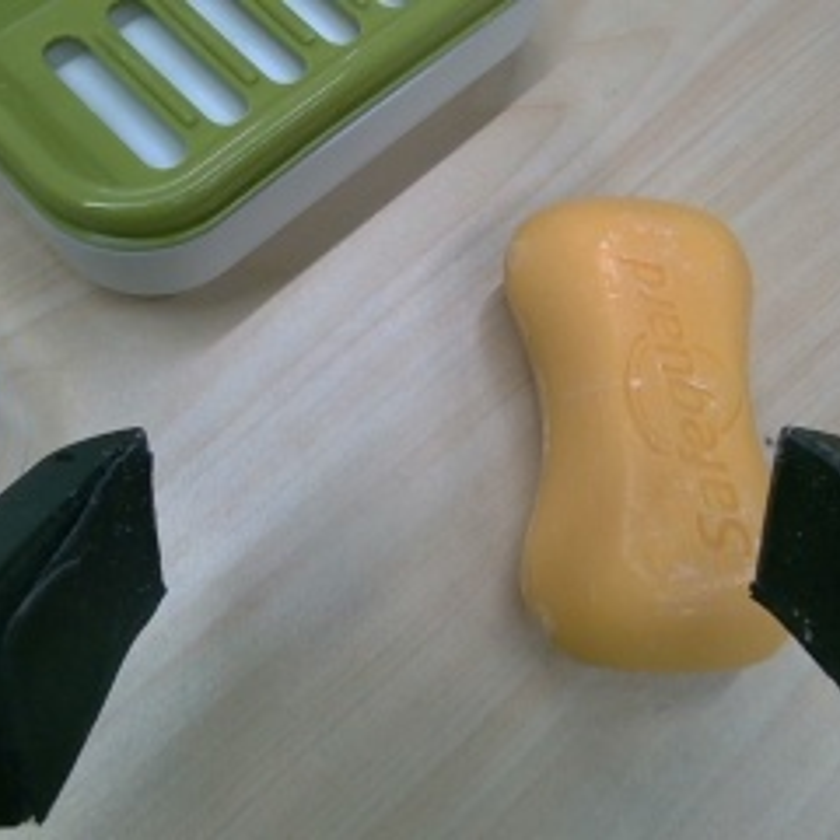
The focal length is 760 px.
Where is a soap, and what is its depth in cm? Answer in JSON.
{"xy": [645, 432], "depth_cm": 13.2}
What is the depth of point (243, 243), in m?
0.15
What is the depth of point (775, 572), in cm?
9.2
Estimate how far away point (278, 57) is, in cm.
17.1
